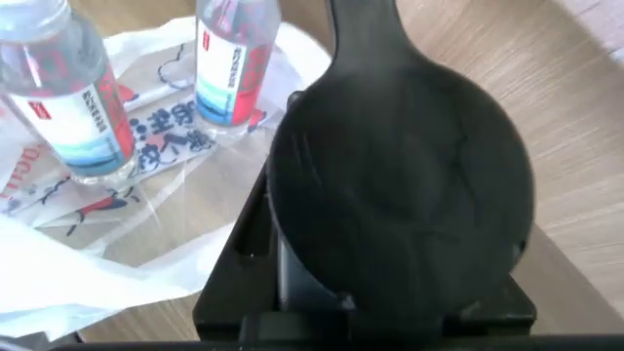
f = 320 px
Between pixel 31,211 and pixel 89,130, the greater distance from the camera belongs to pixel 31,211.
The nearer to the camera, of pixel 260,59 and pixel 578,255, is pixel 260,59.
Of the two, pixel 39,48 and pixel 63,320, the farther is pixel 63,320.
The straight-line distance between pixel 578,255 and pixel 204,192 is 482 millimeters.
